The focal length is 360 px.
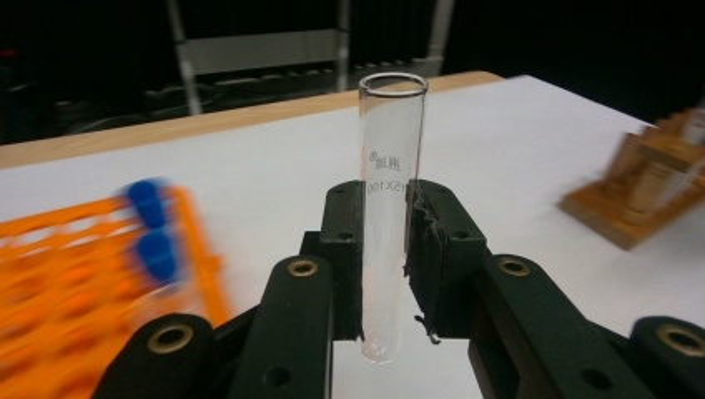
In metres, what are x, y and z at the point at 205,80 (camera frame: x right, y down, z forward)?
(-0.850, -0.691, 2.074)

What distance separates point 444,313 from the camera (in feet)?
0.266

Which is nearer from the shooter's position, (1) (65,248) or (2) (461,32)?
(1) (65,248)

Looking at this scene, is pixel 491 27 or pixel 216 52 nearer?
pixel 491 27

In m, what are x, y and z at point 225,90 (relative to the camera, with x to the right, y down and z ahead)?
(-0.738, -0.636, 2.085)

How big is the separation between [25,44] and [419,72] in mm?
2144

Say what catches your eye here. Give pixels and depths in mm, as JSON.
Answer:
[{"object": "orange tube rack", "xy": [73, 283], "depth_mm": 186}, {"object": "wooden rack", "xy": [657, 190], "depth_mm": 278}]

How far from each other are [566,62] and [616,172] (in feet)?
3.099

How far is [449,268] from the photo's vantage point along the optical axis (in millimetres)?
76

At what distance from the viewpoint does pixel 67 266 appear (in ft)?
0.634

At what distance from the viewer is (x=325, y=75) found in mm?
2353

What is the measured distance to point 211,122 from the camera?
47.4 cm

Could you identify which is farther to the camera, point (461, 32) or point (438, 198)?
point (461, 32)

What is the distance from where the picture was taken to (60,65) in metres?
1.561

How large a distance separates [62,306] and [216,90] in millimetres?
2121

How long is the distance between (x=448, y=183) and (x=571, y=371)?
0.324m

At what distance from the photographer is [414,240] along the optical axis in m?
0.093

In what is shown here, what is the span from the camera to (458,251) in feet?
0.246
